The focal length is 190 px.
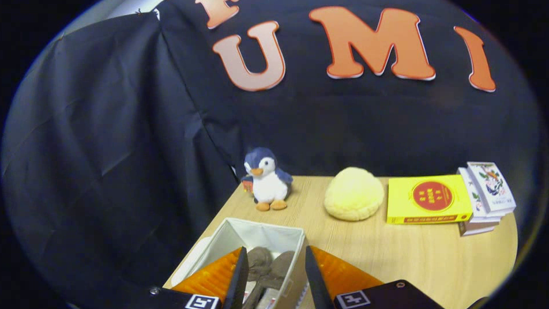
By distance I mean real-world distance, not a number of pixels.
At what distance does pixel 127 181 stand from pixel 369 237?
916 mm

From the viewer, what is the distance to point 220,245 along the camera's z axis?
0.364 meters

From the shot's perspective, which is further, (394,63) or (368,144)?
(368,144)

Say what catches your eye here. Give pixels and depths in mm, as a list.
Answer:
- pale yellow round cushion (353, 192): 440 mm
- yellow book (429, 199): 388 mm
- plush penguin (266, 179): 584 mm
- wooden table (418, 257): 290 mm
- white storage box (269, 232): 359 mm

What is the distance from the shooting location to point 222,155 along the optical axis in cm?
101.7

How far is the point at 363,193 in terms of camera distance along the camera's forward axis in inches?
16.95

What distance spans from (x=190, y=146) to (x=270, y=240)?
0.703 meters

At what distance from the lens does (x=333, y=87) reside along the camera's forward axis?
586 millimetres

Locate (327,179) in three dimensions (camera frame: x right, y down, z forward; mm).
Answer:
(193, 102, 667)

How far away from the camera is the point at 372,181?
0.454 metres

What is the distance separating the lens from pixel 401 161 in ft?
1.961

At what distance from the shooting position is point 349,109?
0.607m

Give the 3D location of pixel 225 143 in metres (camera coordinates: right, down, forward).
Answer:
(-0.256, -0.071, 0.977)

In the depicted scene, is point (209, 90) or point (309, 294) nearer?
point (309, 294)

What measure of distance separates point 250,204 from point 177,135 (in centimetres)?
53.9

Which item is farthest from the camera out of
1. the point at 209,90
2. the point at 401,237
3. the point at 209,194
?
the point at 209,194

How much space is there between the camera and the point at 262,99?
2.473 feet

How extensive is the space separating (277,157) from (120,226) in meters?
0.815
